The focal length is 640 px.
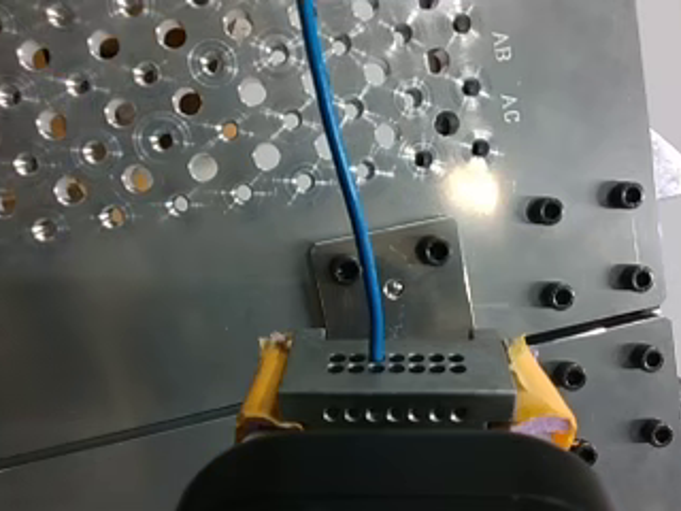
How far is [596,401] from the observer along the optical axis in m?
0.227

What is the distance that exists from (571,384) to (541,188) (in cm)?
7.1

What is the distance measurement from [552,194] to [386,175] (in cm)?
5.9

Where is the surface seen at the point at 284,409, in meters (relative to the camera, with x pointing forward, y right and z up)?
(0.109, -0.010, -0.026)

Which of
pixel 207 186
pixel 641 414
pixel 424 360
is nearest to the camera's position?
pixel 424 360

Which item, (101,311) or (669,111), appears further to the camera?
(669,111)

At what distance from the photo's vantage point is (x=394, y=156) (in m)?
0.211

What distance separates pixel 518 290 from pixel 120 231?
0.436 feet

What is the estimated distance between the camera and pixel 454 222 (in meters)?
0.212

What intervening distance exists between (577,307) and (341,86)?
0.112m

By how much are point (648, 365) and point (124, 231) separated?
7.30 inches

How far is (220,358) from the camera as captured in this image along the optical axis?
0.213 metres

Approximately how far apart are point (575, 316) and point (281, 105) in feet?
0.409

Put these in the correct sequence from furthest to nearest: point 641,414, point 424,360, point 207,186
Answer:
point 641,414 > point 207,186 > point 424,360

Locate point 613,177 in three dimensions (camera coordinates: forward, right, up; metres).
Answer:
(0.220, 0.096, 0.027)

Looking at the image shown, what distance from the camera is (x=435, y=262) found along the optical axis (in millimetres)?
208

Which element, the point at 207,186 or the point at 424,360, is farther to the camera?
the point at 207,186

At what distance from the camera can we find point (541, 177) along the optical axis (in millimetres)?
217

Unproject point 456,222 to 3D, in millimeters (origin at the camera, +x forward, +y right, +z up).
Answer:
(216, 39, 11)

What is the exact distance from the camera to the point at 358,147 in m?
0.209

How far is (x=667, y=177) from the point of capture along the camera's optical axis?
237mm

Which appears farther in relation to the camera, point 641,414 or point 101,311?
point 641,414

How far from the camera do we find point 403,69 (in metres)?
0.208
